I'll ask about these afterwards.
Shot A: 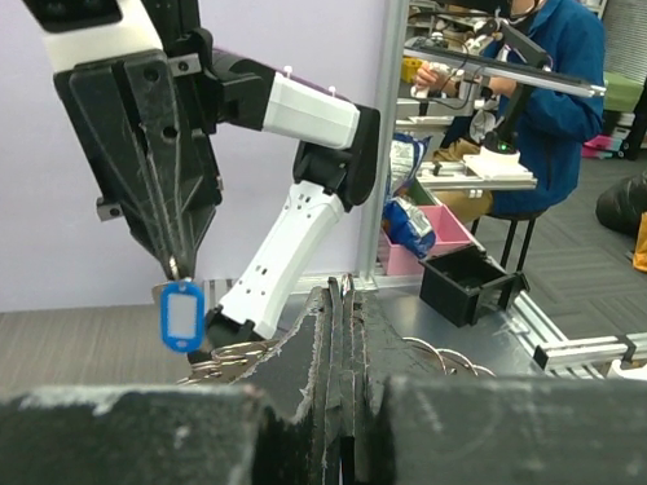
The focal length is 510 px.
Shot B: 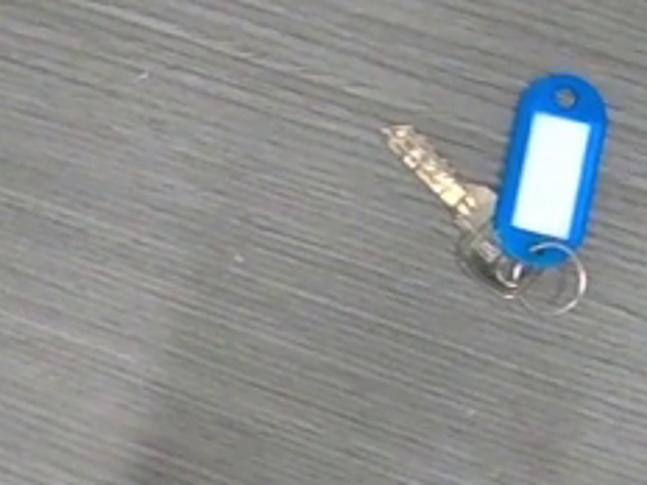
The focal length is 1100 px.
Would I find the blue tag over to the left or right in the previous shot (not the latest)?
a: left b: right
a: left
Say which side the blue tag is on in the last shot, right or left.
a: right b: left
a: right
